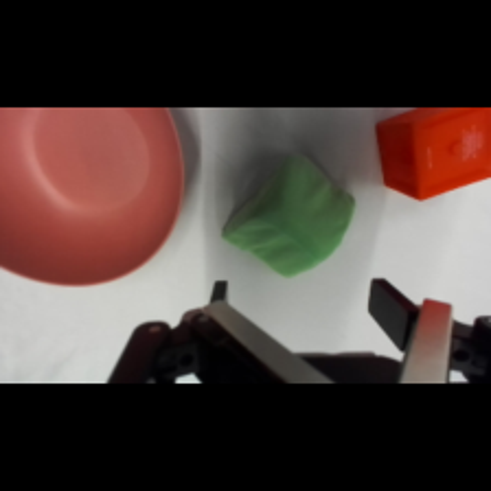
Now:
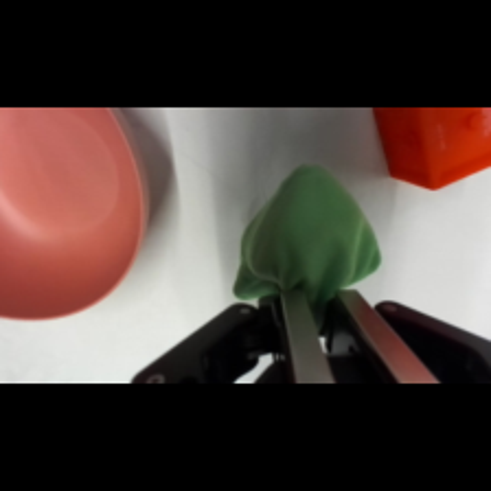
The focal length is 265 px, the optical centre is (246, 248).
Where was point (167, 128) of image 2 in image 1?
[199, 125]
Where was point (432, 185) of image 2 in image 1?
[419, 196]
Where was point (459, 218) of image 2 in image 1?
[437, 225]
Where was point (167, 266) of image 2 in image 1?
[183, 247]
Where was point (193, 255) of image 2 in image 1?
[208, 239]
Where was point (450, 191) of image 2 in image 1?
[432, 202]
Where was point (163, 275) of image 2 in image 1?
[178, 255]
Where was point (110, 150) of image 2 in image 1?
[146, 138]
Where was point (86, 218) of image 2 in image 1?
[116, 197]
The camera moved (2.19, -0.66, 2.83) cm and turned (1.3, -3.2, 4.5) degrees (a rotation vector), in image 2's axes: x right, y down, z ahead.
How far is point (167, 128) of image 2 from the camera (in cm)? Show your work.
In image 1: (199, 125)
Lens distortion: small
With the camera's turn undone = (199, 125) rotated by (-1.3, 3.2, -4.5) degrees = (205, 137)
Shift in x = 205 - 167 = 38 px
Pixels from centre = 205 - 246 = -41 px
Depth = (focal length * move right - pixels from centre * move ahead) / shift = (265 * 2.19 - (-41) * 2.83) / 38 = (580.35 - (-116.03)) / 38 = 696.38 / 38 = 18.3 cm
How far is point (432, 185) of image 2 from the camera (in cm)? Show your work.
In image 1: (419, 196)
Lens distortion: small
With the camera's turn undone = (419, 196) rotated by (-1.3, 3.2, -4.5) degrees = (435, 186)
Shift in x = 435 - 432 = 3 px, too small to triangulate
Depth by eye ≈ 14.8 cm
